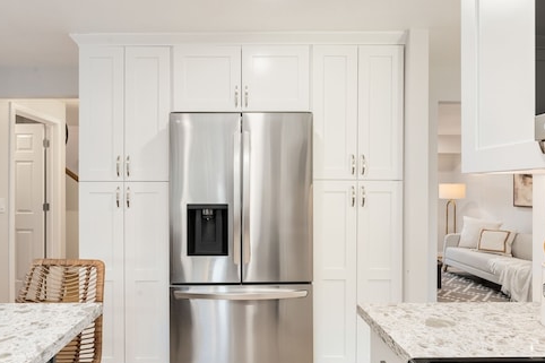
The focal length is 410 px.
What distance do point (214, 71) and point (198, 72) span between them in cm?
11

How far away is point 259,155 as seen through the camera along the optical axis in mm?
2583

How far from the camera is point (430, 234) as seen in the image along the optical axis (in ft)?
11.3

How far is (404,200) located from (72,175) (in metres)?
4.32

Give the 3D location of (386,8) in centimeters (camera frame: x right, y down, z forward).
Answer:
(64, -99, 242)

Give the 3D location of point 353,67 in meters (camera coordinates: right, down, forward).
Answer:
(0.54, -0.77, 2.83)

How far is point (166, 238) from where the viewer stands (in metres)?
2.73

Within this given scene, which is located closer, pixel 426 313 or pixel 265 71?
pixel 426 313

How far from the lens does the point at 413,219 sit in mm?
2770

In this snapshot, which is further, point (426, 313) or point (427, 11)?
point (427, 11)

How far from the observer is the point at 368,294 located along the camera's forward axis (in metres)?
2.82

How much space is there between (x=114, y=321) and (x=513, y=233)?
17.1 ft

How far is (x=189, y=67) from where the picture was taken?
9.02 ft

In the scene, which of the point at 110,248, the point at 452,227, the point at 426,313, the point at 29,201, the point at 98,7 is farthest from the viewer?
the point at 452,227

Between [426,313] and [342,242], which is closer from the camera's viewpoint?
[426,313]

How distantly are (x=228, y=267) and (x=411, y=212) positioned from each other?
4.08ft

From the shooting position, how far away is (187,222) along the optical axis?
2.53 m

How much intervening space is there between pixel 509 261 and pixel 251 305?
12.7 feet

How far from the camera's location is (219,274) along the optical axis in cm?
253

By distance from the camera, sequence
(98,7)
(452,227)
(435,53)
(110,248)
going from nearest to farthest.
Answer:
1. (98,7)
2. (110,248)
3. (435,53)
4. (452,227)

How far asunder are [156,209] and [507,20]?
7.18 ft

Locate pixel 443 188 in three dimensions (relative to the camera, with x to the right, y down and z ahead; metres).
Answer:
(2.88, 0.12, 7.23)

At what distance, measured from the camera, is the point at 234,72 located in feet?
9.06
